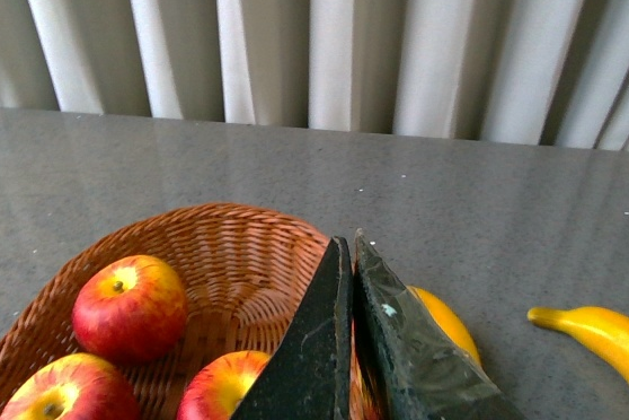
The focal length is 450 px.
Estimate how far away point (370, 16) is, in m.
0.597
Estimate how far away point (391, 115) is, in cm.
70.4
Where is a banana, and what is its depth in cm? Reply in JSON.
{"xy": [623, 341], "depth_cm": 33.5}
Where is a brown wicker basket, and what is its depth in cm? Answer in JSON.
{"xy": [245, 261], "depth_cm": 40.3}
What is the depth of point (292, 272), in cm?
38.1
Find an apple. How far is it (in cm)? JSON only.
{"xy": [130, 309], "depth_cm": 29.0}
